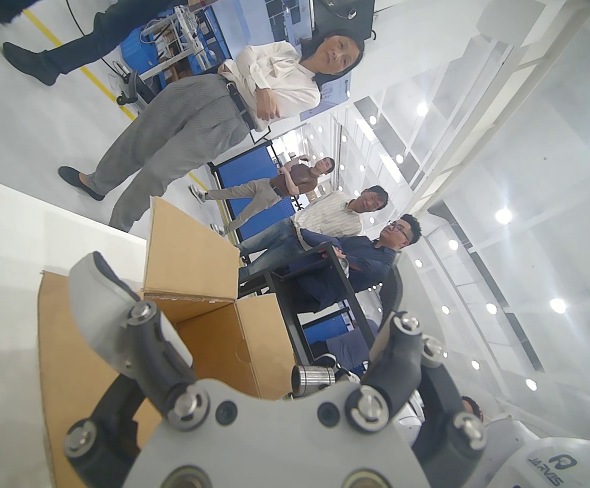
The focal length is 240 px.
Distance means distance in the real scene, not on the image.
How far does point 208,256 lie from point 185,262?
0.236ft

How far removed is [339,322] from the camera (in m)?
3.036

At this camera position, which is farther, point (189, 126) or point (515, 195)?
point (515, 195)

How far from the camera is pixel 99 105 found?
1.541m

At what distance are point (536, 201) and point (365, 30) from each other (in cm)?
395.3

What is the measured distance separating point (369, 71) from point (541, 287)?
476.6cm

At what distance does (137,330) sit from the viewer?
2.76 inches

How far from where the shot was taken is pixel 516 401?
4914 millimetres

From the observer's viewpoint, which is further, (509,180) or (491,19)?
(509,180)

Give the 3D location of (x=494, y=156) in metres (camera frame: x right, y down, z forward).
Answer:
(3.750, -1.640, 4.505)

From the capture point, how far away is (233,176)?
3.653 m

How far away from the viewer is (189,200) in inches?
97.65

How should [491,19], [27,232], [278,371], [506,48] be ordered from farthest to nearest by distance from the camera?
[506,48], [491,19], [278,371], [27,232]

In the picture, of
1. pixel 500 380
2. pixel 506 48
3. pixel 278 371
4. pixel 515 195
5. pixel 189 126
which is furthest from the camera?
pixel 500 380

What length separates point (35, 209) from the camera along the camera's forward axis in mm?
305

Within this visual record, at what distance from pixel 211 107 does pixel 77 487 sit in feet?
3.915

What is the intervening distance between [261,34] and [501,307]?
6429mm

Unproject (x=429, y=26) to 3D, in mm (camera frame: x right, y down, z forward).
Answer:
(1856, -2984, 3182)

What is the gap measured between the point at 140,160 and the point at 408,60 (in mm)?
4136

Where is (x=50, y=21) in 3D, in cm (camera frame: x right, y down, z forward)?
(-160.1, -146.7, 126.9)

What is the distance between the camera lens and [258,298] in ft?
1.911

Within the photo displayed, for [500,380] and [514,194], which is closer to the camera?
[514,194]

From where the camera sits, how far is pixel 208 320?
53.4cm
